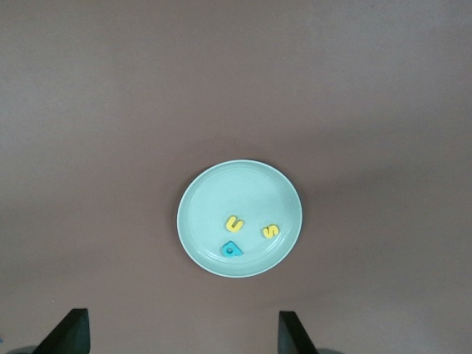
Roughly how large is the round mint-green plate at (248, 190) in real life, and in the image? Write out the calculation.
Physical span ≈ 19.7 cm
Edges: (177, 218), (301, 218)
Span in pixels = 301 - 177 = 124 px
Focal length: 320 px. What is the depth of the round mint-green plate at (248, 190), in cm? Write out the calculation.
Depth = focal length × physical span / span in pixels = 320 × 19.7 / 124 = 50.8 cm
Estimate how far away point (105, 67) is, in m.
0.46
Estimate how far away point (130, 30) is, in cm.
44.5
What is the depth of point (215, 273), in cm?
53.2
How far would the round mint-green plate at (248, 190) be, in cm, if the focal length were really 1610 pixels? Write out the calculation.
Depth = focal length × physical span / span in pixels = 1610 × 19.7 / 124 = 255.8 cm
